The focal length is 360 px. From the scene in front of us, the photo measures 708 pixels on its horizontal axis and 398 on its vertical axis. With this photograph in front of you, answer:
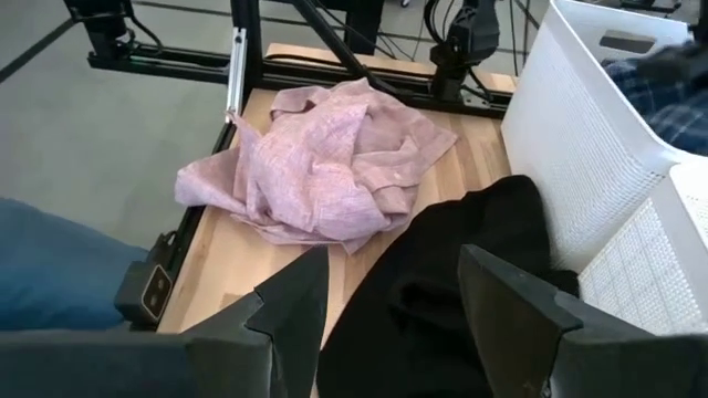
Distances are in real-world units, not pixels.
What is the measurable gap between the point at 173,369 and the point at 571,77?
20.24 inches

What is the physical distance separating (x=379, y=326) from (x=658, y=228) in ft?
0.809

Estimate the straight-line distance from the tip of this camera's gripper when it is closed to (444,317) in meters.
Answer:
0.241

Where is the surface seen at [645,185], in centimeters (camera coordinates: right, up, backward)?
(25.0, 1.4, -31.0)

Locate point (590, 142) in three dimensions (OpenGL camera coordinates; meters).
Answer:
(0.247, 0.063, -0.380)

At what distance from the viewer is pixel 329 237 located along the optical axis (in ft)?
1.363

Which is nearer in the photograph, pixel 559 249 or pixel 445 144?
pixel 559 249

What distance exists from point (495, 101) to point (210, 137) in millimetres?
1480

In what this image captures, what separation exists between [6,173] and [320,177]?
1.795m

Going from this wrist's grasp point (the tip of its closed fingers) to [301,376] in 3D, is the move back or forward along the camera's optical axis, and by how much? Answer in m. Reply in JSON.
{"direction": "back", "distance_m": 0.033}

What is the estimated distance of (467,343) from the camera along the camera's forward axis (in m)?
0.317

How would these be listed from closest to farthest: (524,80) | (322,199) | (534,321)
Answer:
(534,321), (322,199), (524,80)

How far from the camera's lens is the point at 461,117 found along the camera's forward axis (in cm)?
68.2

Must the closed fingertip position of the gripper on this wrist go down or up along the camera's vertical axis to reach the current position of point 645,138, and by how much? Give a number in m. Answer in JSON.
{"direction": "up", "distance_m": 0.072}

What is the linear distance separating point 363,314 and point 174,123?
1806 millimetres

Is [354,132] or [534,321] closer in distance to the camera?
[534,321]

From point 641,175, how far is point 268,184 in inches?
14.20

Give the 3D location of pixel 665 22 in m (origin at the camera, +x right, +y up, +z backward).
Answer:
(0.457, 0.267, -0.531)

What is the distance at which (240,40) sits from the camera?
1.895 ft

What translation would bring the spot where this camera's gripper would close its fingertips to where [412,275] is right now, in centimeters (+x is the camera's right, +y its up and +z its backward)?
(4.0, -5.3, -23.6)

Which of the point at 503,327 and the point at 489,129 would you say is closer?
the point at 503,327

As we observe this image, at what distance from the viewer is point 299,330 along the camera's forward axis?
7.2 cm

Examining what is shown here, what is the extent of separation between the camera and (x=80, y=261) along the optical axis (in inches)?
24.90

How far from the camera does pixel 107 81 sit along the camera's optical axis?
1.975m

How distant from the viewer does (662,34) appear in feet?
1.776

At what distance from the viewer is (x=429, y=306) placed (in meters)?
0.329

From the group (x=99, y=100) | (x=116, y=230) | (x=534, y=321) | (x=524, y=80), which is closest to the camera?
(x=534, y=321)
